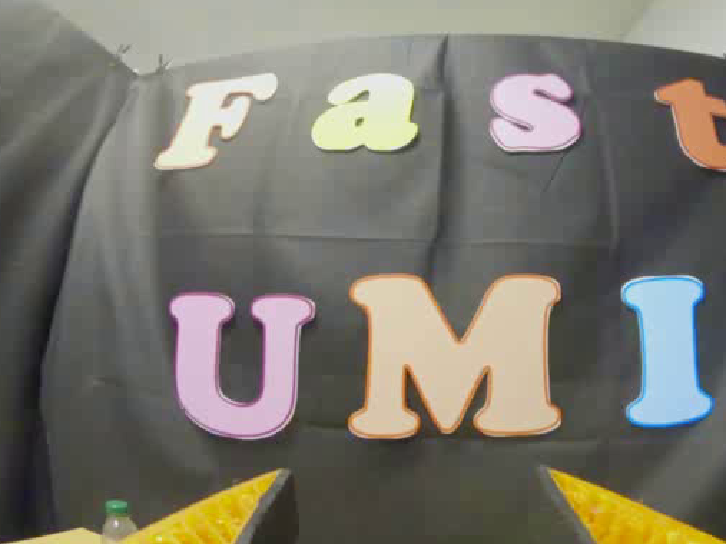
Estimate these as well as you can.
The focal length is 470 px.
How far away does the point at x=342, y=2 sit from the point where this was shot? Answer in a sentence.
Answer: The camera sees the point at x=342, y=2 at a depth of 1.885 metres.
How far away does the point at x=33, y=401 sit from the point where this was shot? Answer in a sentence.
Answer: The camera sees the point at x=33, y=401 at a depth of 0.849 metres.
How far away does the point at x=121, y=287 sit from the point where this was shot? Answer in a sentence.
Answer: The camera sees the point at x=121, y=287 at a depth of 0.931 metres.
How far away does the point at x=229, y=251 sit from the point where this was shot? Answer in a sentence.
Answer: The camera sees the point at x=229, y=251 at a depth of 0.904 metres.
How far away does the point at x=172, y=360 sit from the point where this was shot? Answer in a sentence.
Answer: The camera sees the point at x=172, y=360 at a depth of 0.850 metres.
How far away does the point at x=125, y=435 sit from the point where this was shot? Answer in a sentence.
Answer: The camera sees the point at x=125, y=435 at a depth of 0.816 metres.
